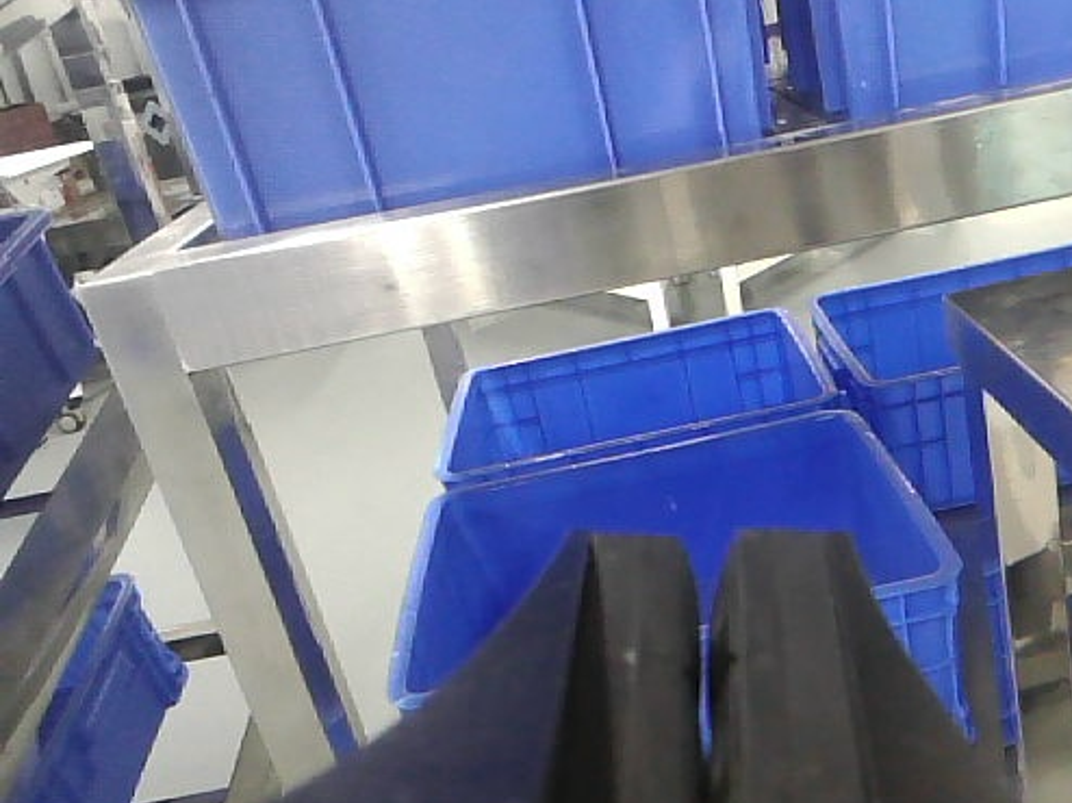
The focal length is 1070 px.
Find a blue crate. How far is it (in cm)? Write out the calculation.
Position in the image: (369, 51)
Edge pixels: (159, 65), (762, 65)
Span in the image = 762 − 159 = 603 px
Real span ≈ 32.4 cm
Depth = focal length × real span ÷ span in the image = 1070 × 32.4 ÷ 603 = 57.5 cm
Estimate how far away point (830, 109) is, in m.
0.652
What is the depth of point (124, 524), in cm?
96.4
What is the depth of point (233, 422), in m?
0.598
